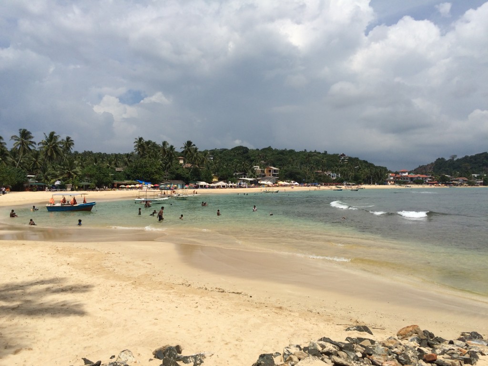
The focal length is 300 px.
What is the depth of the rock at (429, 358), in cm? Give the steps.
Edges: (423, 357), (437, 357)
Physical size ≈ 21.5 cm
Size in pixels = 437 - 423 = 14 px
Depth = focal length · physical size / size in pixels = 300 · 21.5 / 14 = 460.7 cm
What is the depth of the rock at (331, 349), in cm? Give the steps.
Edges: (321, 350), (339, 350)
Physical size ≈ 29.1 cm
Size in pixels = 339 - 321 = 18 px
Depth = focal length · physical size / size in pixels = 300 · 29.1 / 18 = 485.0 cm
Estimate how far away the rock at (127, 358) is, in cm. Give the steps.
Edges: (117, 355), (139, 362)
Physical size ≈ 34.8 cm
Size in pixels = √((139 - 117)² + (362 - 355)²) = 23 px
Depth = focal length · physical size / size in pixels = 300 · 34.8 / 23 = 453.9 cm
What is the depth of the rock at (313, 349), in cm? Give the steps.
Edges: (303, 349), (321, 349)
Physical size ≈ 28.8 cm
Size in pixels = 321 - 303 = 18 px
Depth = focal length · physical size / size in pixels = 300 · 28.8 / 18 = 480.0 cm
